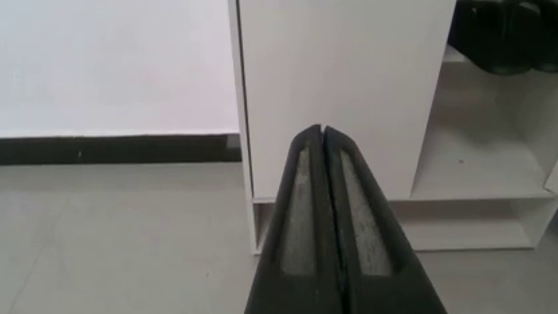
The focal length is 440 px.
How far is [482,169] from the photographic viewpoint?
771 millimetres

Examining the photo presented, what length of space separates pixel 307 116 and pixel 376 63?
117mm

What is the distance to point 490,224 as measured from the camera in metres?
0.840

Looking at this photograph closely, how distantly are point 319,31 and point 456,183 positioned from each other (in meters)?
0.384

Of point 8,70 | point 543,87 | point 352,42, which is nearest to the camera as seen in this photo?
point 352,42

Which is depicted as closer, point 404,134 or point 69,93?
point 404,134

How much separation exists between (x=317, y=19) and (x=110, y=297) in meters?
0.575

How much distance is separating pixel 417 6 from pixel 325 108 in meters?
0.176

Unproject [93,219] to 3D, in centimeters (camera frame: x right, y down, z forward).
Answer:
(-37.7, 12.6, 89.0)

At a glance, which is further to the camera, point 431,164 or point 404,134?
point 431,164

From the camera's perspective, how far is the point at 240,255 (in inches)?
32.30

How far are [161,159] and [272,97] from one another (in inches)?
19.34

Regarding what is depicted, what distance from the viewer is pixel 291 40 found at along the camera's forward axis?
1.808 ft

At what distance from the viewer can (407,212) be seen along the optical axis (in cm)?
85.9

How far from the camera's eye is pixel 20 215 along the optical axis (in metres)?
0.899

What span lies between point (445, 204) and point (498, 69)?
35.3cm

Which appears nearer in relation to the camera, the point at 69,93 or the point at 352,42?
the point at 352,42

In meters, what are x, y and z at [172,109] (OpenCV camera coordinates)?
(-0.229, -0.102, 0.943)

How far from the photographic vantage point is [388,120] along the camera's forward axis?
0.625m

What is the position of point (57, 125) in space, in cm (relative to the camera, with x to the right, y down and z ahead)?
(-48.5, -6.9, 96.2)

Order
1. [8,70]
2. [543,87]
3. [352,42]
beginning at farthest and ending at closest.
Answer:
[8,70]
[543,87]
[352,42]

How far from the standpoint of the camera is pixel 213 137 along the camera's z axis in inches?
38.44

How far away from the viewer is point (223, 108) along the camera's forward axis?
37.06 inches
